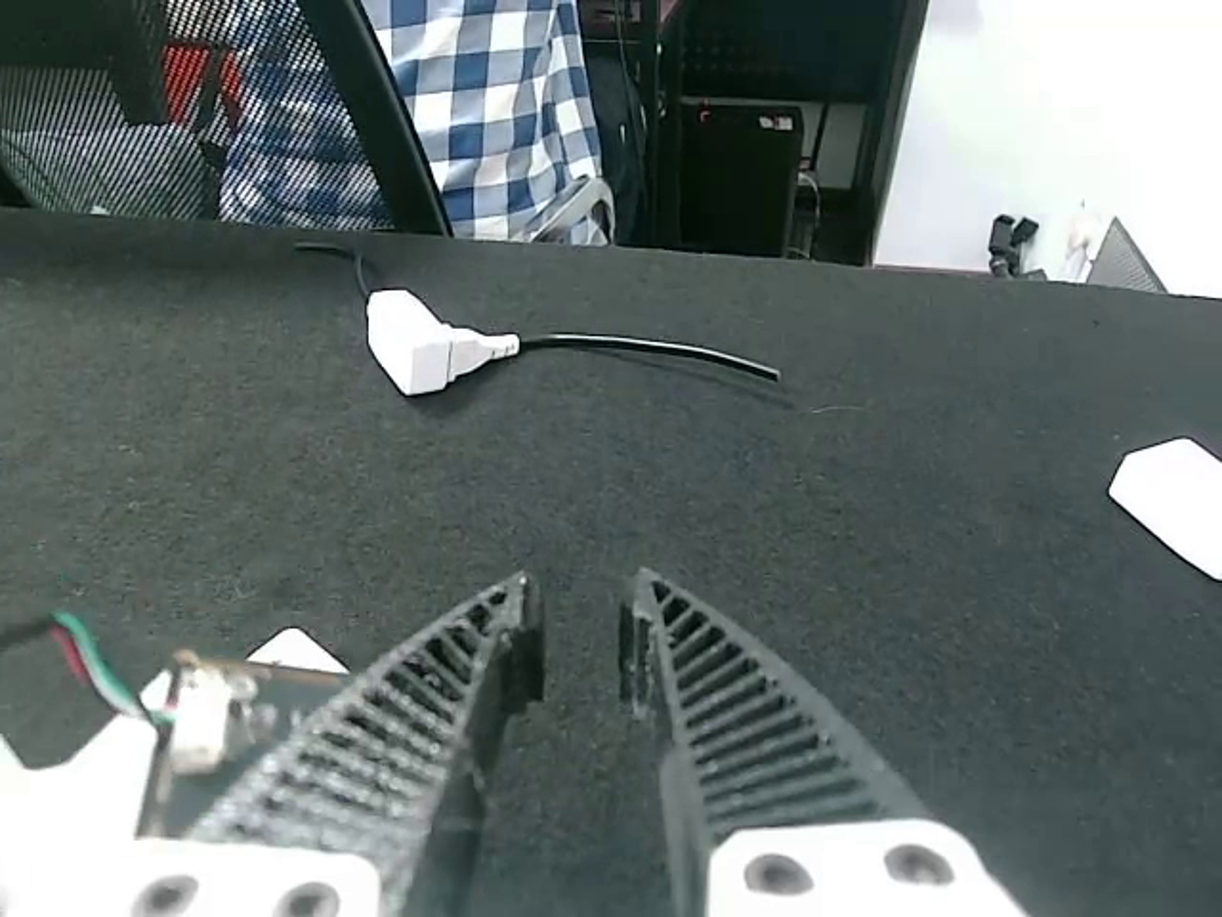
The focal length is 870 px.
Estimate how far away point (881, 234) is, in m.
1.73
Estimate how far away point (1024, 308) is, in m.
0.39
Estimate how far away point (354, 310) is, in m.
0.41
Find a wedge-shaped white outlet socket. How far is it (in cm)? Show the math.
Location: (413, 344)
Endpoints: (412, 397), (444, 321)
Apparent size = sqrt((444 - 412)^2 + (397 - 321)^2) = 82 px
True size: about 3.5 cm
Distance = focal length * true size / apparent size = 870 * 3.5 / 82 = 37.1 cm
